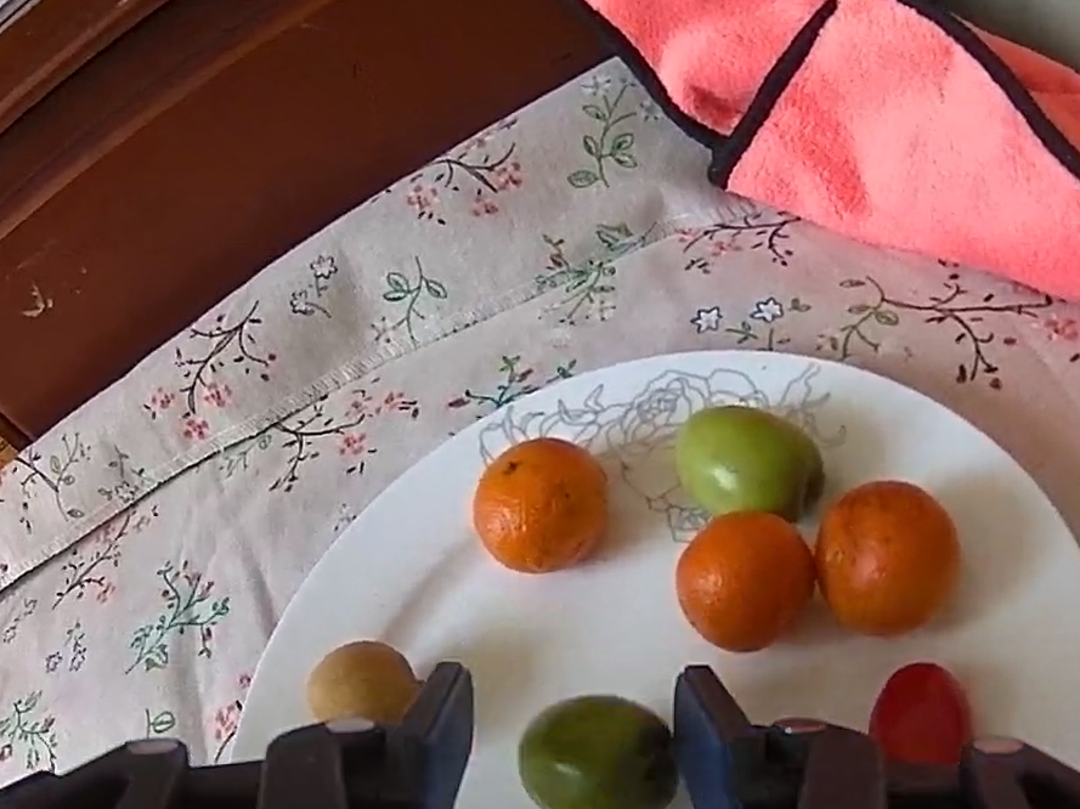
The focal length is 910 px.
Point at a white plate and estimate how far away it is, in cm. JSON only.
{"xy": [1001, 493], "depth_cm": 18.1}
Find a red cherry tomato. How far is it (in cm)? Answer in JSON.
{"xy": [915, 711], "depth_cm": 15.2}
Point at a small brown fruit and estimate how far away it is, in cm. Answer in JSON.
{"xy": [360, 684], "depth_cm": 19.9}
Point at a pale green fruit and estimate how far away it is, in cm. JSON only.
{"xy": [745, 460], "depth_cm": 19.7}
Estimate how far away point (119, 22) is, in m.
0.24
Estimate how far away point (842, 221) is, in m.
0.27
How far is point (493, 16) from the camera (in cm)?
29.3
